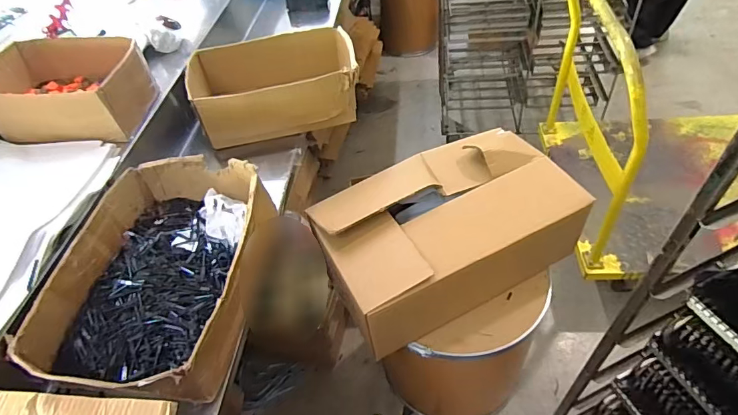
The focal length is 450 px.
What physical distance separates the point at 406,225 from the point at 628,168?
64.1cm

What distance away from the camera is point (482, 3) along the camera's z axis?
5.953 ft

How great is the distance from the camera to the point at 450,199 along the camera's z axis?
1080 mm

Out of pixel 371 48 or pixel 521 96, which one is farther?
pixel 371 48

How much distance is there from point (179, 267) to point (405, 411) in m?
0.897

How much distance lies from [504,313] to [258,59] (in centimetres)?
96.9

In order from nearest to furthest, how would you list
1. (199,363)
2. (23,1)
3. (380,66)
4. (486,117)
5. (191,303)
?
(199,363) → (191,303) → (23,1) → (486,117) → (380,66)

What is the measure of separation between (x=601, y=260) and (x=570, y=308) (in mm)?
228

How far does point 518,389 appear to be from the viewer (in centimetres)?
135.5

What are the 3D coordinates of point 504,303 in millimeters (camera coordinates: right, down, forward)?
(327, 231, 1074)

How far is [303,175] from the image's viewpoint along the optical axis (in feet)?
5.937

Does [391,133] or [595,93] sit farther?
[391,133]

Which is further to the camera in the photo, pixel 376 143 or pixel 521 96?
pixel 376 143

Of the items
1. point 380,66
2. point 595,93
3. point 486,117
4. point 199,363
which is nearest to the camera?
point 199,363

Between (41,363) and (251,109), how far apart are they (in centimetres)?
65.2

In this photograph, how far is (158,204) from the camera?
3.109 feet

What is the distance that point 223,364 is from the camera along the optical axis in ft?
2.343

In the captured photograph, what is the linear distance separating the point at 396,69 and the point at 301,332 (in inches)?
67.37

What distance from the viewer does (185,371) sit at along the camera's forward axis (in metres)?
0.610

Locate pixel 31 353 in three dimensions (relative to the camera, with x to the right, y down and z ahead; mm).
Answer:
(-508, 219, 669)

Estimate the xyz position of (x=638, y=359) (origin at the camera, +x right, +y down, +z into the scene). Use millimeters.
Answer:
(490, 277, 808)

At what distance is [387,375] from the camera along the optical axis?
1.452 meters

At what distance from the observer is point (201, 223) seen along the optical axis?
2.865 feet
